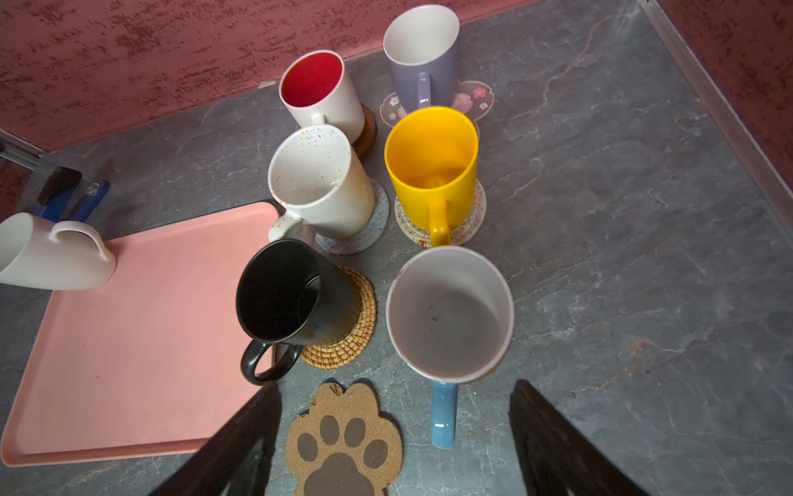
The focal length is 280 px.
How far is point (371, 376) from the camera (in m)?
0.288
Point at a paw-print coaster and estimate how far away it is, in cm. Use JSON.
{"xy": [343, 447], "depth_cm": 26.6}
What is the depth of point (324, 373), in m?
0.301
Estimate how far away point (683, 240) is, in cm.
26.3
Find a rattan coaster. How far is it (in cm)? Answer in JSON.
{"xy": [360, 330], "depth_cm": 30.2}
